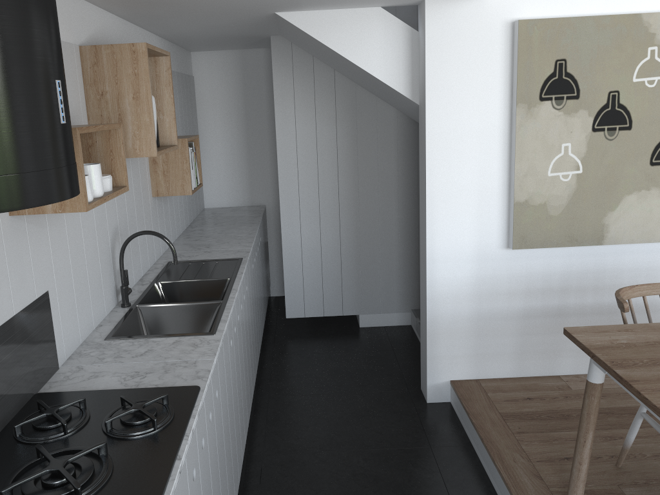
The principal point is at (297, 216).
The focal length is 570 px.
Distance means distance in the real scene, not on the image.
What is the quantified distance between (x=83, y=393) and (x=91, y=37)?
159cm

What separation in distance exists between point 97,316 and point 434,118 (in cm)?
197

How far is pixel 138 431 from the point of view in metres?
1.61

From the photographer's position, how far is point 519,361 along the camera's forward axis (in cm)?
335

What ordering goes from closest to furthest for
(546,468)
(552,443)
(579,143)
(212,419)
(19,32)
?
(19,32)
(212,419)
(546,468)
(552,443)
(579,143)

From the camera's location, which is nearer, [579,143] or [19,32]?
[19,32]

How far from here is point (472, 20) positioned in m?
2.98

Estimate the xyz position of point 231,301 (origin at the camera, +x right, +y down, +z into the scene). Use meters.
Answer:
(-0.31, 0.40, 2.69)

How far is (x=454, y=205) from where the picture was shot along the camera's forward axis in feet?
10.4

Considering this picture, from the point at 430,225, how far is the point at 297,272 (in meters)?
1.55

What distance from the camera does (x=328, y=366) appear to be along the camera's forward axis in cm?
394

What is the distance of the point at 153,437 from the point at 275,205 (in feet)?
12.3

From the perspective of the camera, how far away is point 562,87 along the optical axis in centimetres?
299

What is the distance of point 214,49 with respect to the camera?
490cm

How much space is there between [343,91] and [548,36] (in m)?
1.61

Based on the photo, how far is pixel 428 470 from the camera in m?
2.79

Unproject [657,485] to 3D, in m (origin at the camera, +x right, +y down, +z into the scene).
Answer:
(1.52, 1.13, 2.40)

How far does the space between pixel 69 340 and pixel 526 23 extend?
263cm

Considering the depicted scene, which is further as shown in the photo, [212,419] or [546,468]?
[546,468]

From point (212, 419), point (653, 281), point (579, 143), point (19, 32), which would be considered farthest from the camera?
point (653, 281)

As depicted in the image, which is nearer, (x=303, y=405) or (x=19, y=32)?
(x=19, y=32)

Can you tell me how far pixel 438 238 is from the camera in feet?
10.5

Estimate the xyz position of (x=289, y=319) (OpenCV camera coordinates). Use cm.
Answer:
(-7, 87, 485)
